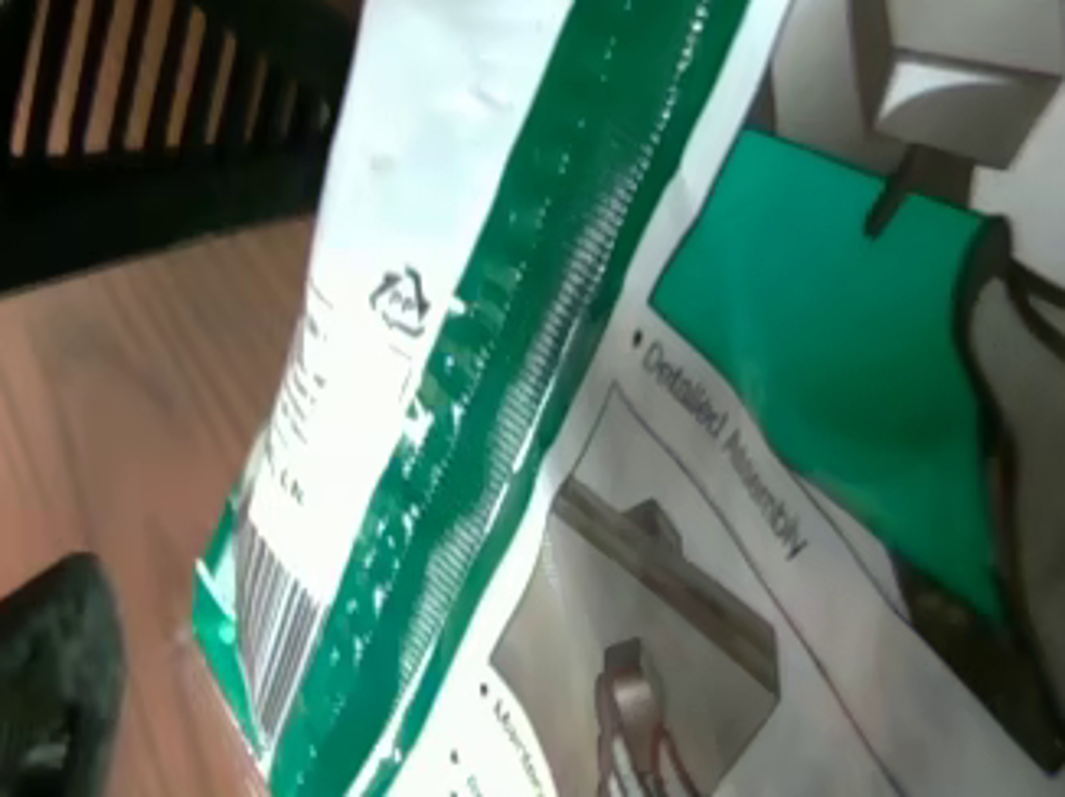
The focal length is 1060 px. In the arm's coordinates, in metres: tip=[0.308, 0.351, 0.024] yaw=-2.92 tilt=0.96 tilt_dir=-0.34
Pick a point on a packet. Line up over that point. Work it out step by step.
Packet: pixel (922, 328)
Spot straight below the gripper: (652, 602)
Offset right in the picture ≈ 0.028 m
Offset up in the picture ≈ 0.029 m
Picture right, in the arm's axes = (cos(yaw), sin(yaw)) = (cos(-2.92), sin(-2.92)) = (-0.976, -0.220)
Picture up, in the arm's axes = (-sin(yaw), cos(yaw)) = (0.220, -0.976)
Move = offset right × picture right + offset up × picture up = 0.028 × (-0.976, -0.220) + 0.029 × (0.220, -0.976) = (-0.021, -0.034) m
Goal = tip + move = (0.308, 0.351) + (-0.021, -0.034) = (0.287, 0.317) m
Length of the move = √((-0.021)² + (-0.034)²) = 0.040 m
Lined up to begin with (within 0.02 m)? 0.040 ≥ 0.02, so no
